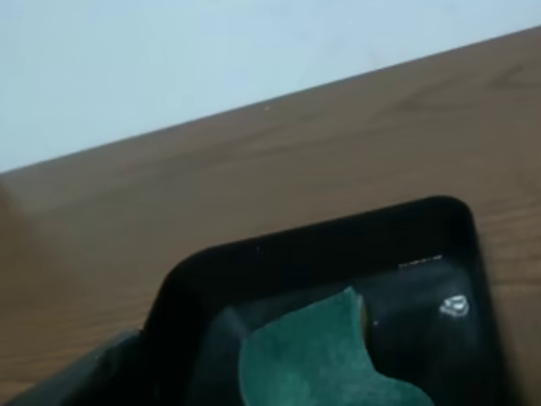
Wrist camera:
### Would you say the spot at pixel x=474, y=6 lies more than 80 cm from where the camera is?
Nope.

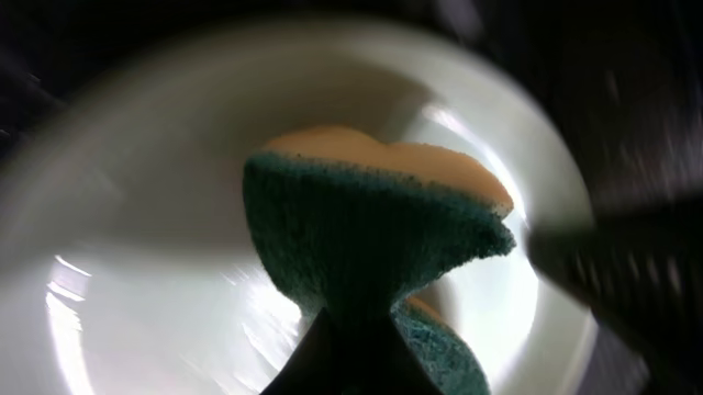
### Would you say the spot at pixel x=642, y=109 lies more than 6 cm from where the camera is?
Yep.

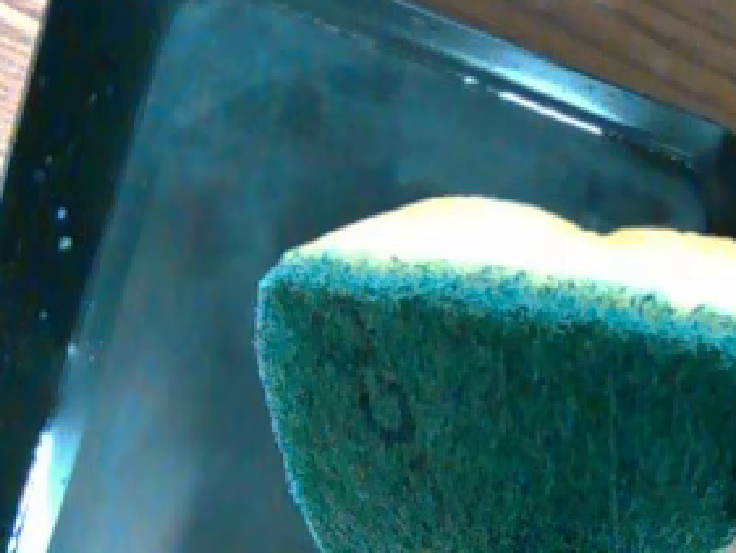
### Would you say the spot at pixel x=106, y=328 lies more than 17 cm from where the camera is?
Yep.

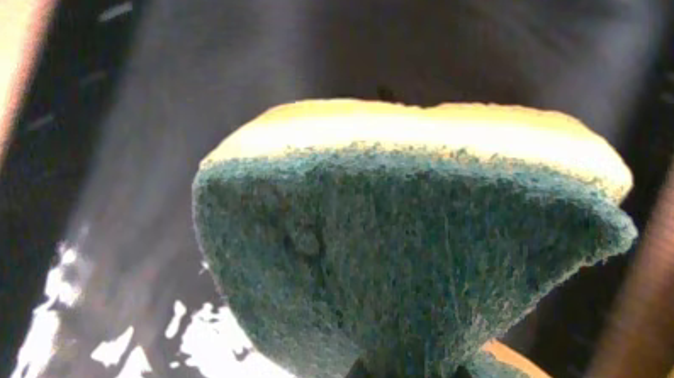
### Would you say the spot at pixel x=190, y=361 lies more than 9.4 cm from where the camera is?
Yep.

